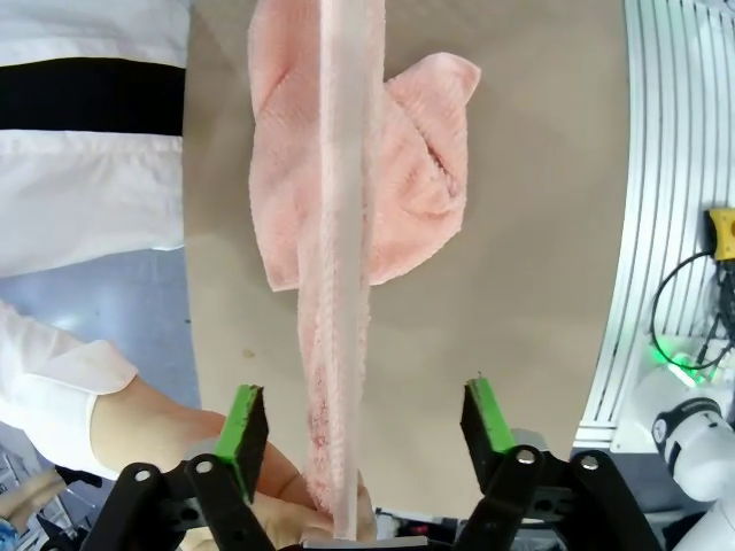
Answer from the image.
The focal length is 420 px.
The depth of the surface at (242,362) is 61.2 cm.
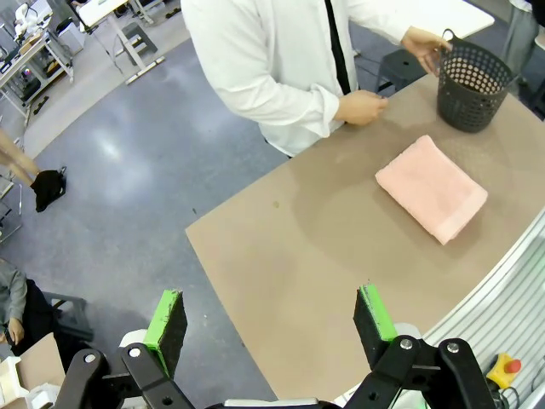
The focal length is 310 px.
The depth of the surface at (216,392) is 144.0 cm.
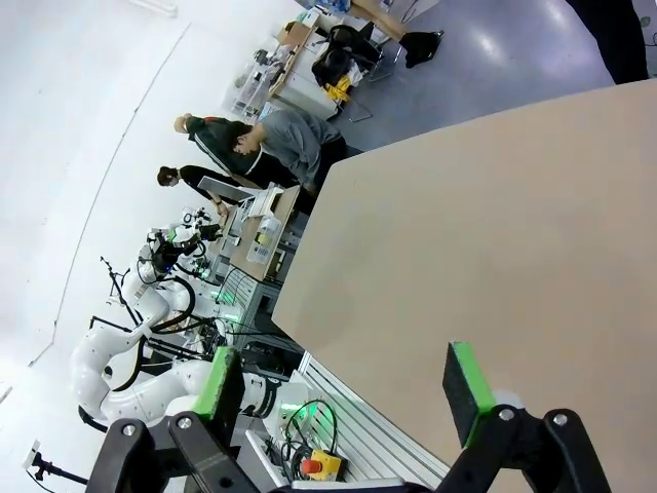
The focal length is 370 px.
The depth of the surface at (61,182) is 332.7 cm.
